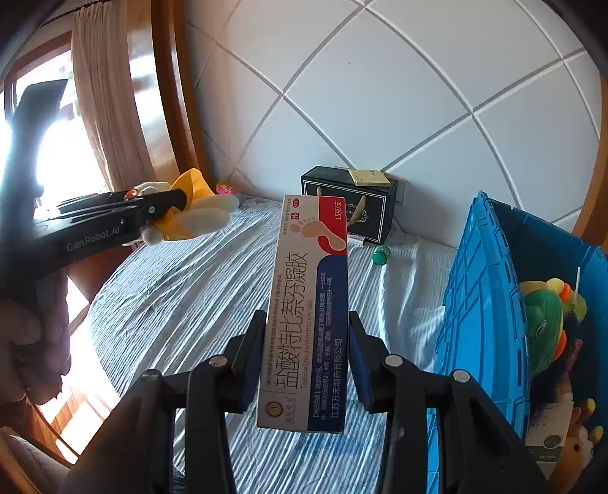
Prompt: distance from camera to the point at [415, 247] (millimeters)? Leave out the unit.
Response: 678

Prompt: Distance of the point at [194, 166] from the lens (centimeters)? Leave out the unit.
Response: 95.1

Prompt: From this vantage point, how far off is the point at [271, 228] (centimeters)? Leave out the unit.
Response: 81.5

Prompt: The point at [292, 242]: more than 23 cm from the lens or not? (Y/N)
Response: N

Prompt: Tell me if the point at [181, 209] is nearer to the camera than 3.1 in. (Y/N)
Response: N

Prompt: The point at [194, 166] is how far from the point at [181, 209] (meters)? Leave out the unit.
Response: 0.975

